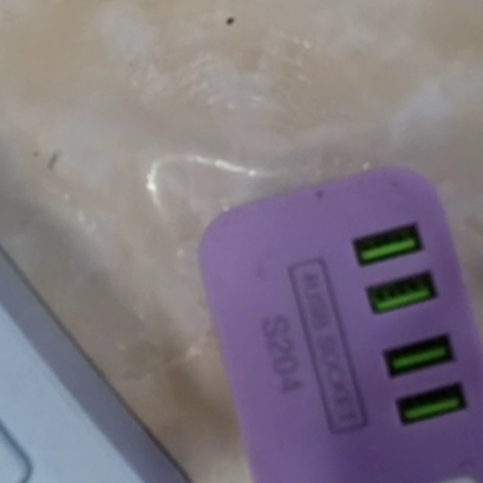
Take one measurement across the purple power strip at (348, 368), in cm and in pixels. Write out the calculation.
Real size ≈ 4.7 cm
Edges: (235, 397), (477, 336)
Apparent size = √((477 − 235)² + (397 − 336)²) = 250 px
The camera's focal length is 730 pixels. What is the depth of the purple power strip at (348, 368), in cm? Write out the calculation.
Depth = focal length × real size ÷ apparent size = 730 × 4.7 ÷ 250 = 13.7 cm
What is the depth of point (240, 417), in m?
0.137
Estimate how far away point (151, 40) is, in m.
0.183
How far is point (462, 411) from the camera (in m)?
0.130
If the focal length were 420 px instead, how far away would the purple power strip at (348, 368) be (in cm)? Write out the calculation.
Depth = focal length × real size ÷ apparent size = 420 × 4.7 ÷ 250 = 7.9 cm
